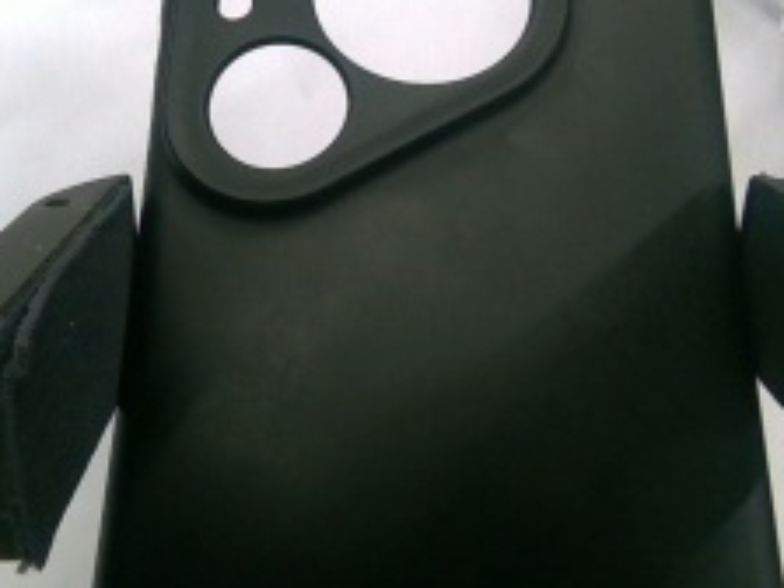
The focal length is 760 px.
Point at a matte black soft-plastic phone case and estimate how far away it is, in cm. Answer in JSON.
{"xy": [442, 446], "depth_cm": 8.2}
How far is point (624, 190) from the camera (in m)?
0.090
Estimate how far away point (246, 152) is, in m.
0.206
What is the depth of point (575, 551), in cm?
8.0
